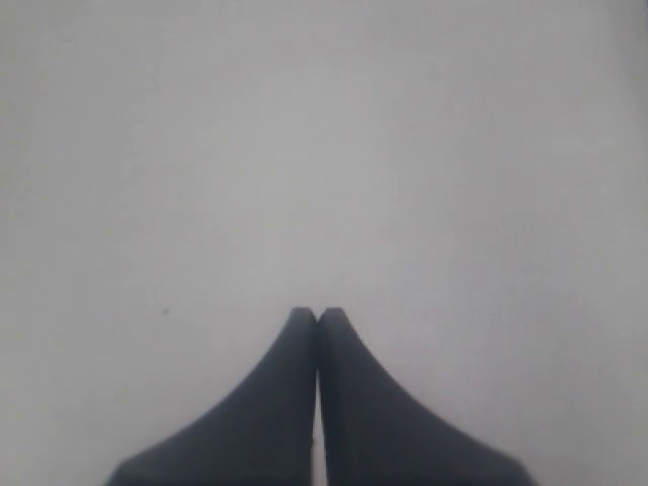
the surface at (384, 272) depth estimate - 273mm.
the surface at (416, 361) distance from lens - 249mm.
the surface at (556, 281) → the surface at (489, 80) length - 133mm.
